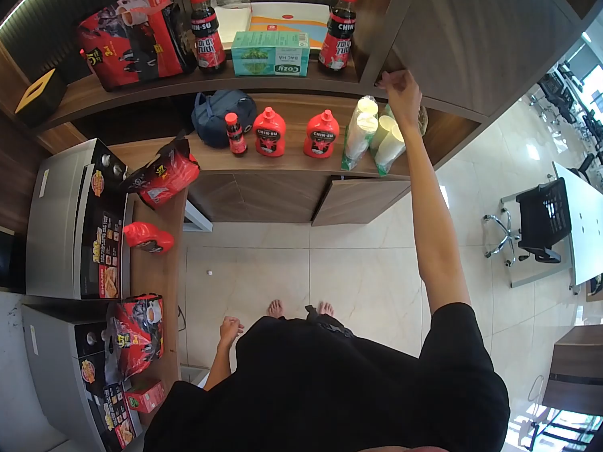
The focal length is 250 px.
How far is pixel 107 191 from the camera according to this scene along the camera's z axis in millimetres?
582

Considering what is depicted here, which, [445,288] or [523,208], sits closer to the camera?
[445,288]

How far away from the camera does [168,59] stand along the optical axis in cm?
36.8

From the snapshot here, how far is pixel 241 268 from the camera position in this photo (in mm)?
1517

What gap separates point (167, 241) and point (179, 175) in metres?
0.21

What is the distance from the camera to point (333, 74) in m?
0.46

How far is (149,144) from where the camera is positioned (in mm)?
768

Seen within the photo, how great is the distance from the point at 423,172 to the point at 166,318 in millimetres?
831

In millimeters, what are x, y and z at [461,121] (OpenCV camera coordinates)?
(526, -344, 627)

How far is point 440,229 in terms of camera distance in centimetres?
32.6

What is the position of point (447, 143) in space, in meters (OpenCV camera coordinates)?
(0.498, -0.283, 0.701)

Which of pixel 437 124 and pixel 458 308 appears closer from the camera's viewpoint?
pixel 458 308

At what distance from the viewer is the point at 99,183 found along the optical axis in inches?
20.65

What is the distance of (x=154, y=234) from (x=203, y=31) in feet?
1.84

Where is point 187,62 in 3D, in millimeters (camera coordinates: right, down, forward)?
(-243, -347, 396)

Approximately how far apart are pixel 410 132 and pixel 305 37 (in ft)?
0.90

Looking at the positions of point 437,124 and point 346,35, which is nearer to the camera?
point 346,35

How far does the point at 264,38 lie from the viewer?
0.36 metres

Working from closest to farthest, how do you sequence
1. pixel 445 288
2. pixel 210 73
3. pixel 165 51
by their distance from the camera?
pixel 445 288 < pixel 165 51 < pixel 210 73

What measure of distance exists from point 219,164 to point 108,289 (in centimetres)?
58.7

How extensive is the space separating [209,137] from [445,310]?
33.82 inches

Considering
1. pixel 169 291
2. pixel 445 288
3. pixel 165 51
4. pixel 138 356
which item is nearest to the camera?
pixel 445 288

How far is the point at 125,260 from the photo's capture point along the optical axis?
2.202ft
